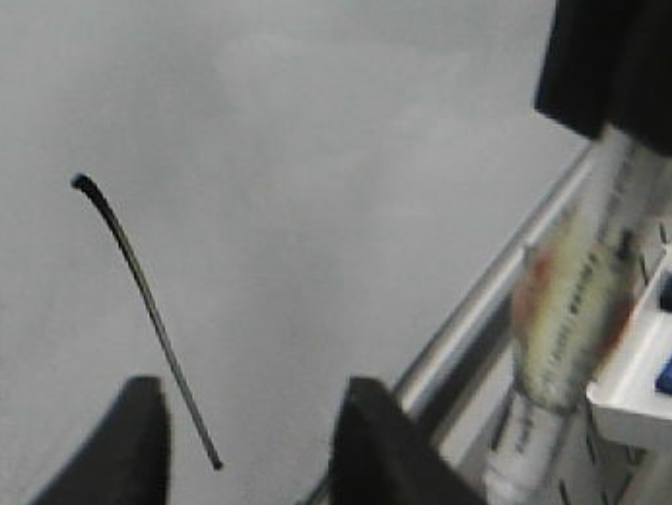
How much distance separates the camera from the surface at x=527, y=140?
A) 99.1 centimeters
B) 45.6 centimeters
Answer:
B
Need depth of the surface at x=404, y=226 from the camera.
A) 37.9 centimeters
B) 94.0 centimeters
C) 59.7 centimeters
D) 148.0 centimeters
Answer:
A
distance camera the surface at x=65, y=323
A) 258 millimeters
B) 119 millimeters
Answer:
A
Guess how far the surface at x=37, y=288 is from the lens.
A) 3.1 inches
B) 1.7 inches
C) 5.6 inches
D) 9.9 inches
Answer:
D
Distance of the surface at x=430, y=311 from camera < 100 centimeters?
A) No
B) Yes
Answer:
B
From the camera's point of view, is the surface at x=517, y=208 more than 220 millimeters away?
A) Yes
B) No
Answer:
A
